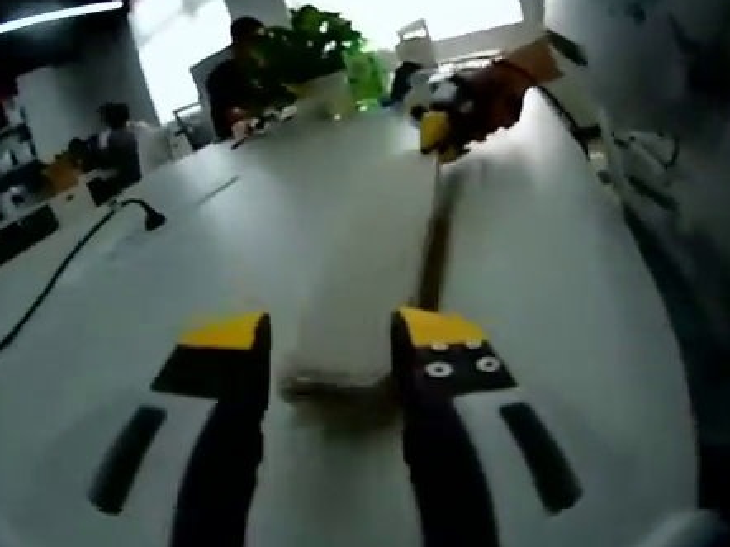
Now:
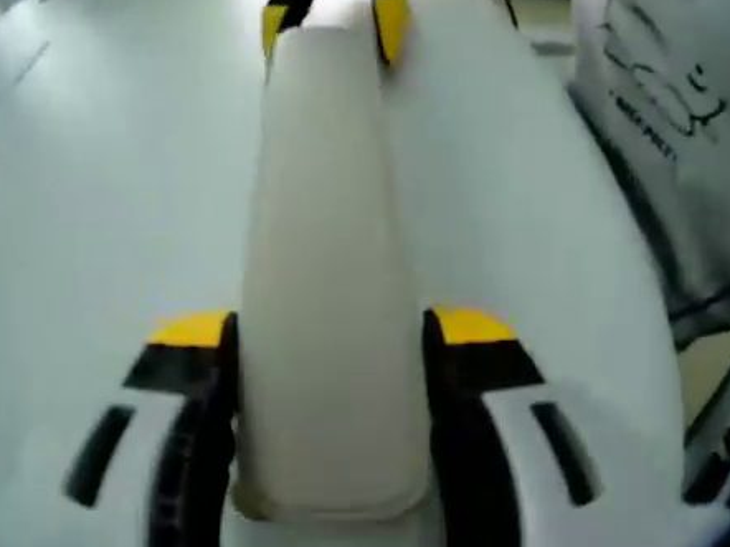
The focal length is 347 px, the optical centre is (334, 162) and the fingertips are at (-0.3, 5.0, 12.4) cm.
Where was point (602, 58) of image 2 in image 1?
[613, 146]
